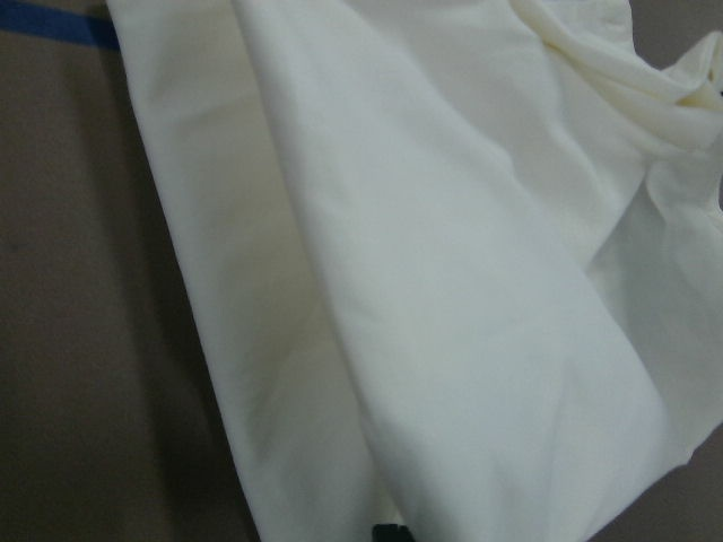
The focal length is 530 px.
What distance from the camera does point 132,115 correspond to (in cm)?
16.0

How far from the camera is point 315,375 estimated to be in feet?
0.553

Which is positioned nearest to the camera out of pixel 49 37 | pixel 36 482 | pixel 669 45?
pixel 36 482

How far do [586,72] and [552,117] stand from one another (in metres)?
0.048

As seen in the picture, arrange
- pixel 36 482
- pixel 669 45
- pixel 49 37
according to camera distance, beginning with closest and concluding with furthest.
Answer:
pixel 36 482
pixel 49 37
pixel 669 45

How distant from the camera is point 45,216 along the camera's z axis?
0.463 ft

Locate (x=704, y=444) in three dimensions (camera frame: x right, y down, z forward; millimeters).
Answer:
(193, 96, 295)

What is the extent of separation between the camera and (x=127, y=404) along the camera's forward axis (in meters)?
0.143

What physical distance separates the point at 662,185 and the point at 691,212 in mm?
23

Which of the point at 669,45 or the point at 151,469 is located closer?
the point at 151,469

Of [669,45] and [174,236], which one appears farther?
[669,45]

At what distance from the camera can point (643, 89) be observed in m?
0.303

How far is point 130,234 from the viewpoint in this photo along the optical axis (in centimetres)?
15.2

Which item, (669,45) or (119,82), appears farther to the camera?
(669,45)

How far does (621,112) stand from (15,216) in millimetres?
303

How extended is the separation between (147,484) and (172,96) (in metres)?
0.116

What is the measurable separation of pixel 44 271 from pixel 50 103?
0.049m

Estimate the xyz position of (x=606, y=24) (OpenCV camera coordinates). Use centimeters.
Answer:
(14.2, -14.5, 30.4)

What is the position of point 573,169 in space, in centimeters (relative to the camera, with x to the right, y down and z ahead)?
(10.9, -5.4, 27.2)

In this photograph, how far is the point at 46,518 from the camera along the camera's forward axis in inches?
5.10

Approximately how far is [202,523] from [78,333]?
0.063 meters

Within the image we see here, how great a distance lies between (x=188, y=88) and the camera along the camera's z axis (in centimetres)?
16.8

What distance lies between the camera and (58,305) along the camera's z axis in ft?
0.453
